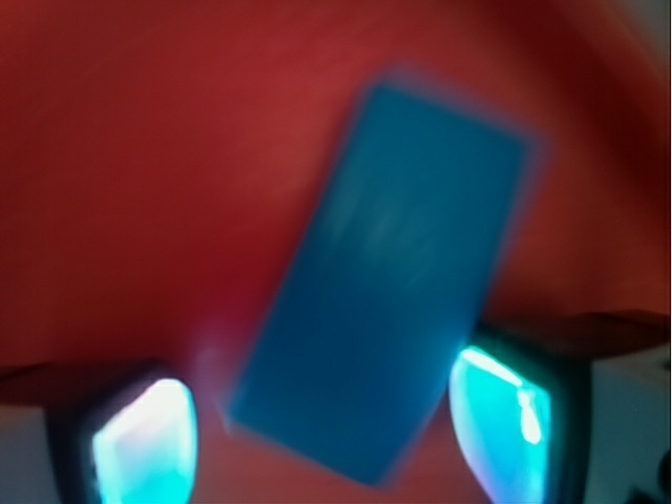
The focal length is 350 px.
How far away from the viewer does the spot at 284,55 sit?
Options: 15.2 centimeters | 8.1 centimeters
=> 8.1 centimeters
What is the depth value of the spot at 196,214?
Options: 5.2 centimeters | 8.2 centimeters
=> 8.2 centimeters
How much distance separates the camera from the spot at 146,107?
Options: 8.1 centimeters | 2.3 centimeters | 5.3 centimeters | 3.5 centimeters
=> 8.1 centimeters
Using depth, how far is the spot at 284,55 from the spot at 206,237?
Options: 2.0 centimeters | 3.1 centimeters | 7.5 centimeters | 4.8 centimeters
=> 4.8 centimeters
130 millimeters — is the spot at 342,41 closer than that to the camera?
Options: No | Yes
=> Yes
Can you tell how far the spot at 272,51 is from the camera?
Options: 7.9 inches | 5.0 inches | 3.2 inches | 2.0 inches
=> 3.2 inches
